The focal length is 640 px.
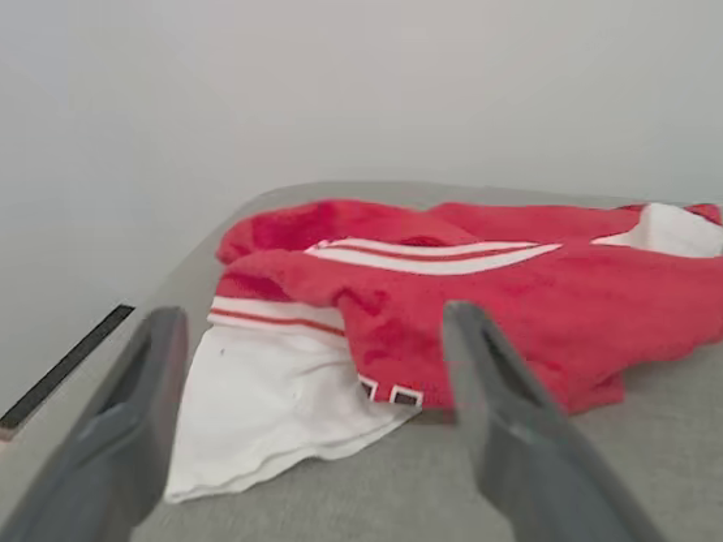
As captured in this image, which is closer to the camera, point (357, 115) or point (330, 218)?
point (330, 218)

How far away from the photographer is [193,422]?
31.3 cm

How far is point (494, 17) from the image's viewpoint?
1.883 ft

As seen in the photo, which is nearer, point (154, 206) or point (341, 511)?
point (341, 511)

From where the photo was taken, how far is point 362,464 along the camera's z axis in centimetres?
29.0

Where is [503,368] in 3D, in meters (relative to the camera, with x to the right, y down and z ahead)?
(0.019, 0.013, 0.090)

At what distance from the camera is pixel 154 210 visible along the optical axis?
80.1 centimetres

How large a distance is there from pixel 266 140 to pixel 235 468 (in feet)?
1.563

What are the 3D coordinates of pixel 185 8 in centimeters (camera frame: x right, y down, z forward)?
(-18.4, -27.4, 64.2)

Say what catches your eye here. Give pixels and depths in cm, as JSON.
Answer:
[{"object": "garment", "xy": [513, 287], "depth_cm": 28.2}]

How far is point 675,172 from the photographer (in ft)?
2.007

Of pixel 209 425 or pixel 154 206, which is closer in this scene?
pixel 209 425

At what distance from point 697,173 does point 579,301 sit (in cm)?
40.6

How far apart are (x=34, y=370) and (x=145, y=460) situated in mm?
905

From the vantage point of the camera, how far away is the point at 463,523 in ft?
0.867

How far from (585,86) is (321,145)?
0.268 m

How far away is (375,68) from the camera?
627 millimetres

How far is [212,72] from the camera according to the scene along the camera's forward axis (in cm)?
67.3
